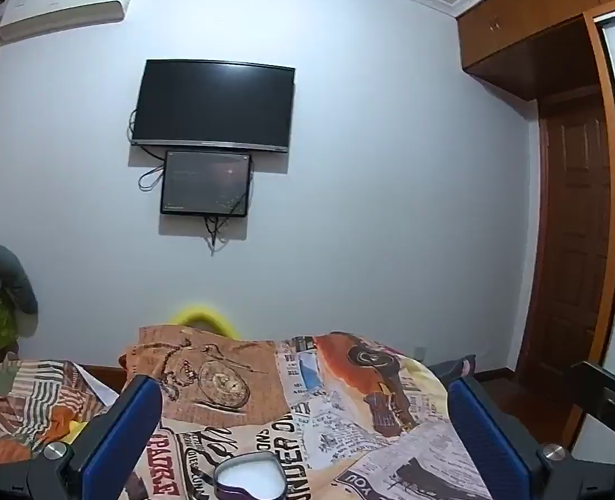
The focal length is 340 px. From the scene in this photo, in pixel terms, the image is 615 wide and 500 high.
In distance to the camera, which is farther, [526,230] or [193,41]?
[526,230]

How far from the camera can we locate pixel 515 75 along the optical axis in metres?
1.679

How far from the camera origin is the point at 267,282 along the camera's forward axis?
1.629 metres

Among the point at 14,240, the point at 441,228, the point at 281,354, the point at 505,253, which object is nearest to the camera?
the point at 281,354

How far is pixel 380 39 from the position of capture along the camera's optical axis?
167.3 centimetres

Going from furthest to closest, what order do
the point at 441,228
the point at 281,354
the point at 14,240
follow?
the point at 441,228, the point at 14,240, the point at 281,354

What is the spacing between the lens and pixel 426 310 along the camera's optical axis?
1.868m

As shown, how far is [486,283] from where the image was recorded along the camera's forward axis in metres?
1.969

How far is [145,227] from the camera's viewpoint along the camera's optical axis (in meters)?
1.465

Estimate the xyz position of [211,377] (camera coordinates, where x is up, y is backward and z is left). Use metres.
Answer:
(-0.290, -0.727, 0.222)

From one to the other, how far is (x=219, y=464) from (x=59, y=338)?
1522 mm

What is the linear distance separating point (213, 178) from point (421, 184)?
109.2 cm

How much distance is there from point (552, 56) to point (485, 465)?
2.121m

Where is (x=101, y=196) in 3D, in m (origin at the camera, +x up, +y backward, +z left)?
(0.276, -1.397, 0.970)

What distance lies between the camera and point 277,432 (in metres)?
0.511

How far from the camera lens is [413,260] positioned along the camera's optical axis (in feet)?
5.954

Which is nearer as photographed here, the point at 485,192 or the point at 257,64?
the point at 257,64

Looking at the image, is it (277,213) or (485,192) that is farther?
(485,192)

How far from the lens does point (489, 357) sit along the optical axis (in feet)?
6.721

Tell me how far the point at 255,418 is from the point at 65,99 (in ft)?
5.646

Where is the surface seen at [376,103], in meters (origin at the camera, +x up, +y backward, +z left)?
(0.793, -1.695, -0.365)

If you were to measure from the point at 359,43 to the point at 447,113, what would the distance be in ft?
2.155

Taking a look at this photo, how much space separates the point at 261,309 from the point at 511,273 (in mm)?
1664
